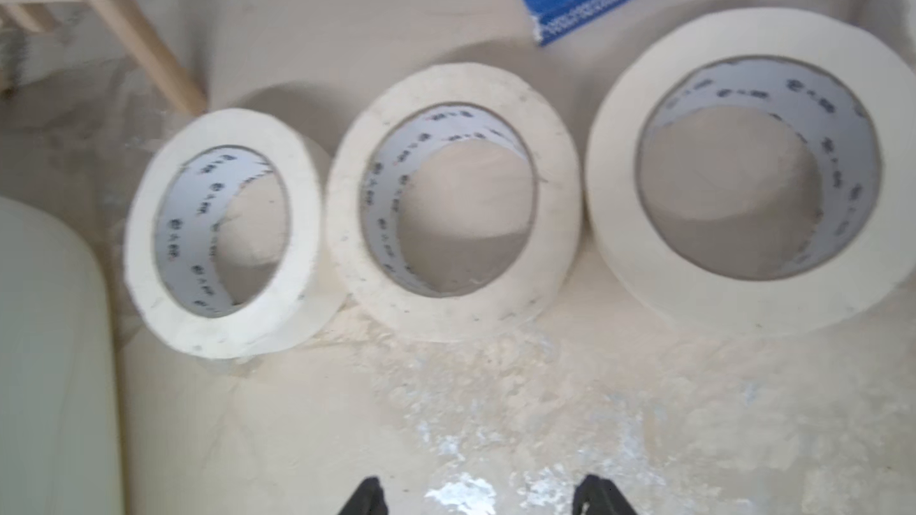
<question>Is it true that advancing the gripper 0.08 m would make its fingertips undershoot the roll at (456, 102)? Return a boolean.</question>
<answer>true</answer>
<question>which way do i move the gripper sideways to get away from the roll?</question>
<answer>right</answer>
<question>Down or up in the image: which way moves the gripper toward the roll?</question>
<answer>up</answer>
